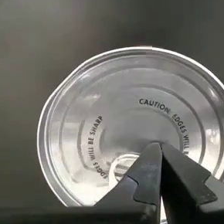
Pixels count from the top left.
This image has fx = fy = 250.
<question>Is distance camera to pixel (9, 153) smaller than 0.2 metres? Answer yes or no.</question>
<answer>Yes</answer>
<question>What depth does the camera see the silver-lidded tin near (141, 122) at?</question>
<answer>It's about 10.8 centimetres away.</answer>
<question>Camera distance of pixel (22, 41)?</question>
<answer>It's about 13.3 centimetres away.</answer>
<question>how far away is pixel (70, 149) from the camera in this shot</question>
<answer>12.1 centimetres from the camera.</answer>
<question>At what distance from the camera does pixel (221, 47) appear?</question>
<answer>The depth is 12.1 centimetres.</answer>
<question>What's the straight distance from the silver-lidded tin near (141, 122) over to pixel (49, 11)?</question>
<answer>7.1 centimetres or so.</answer>
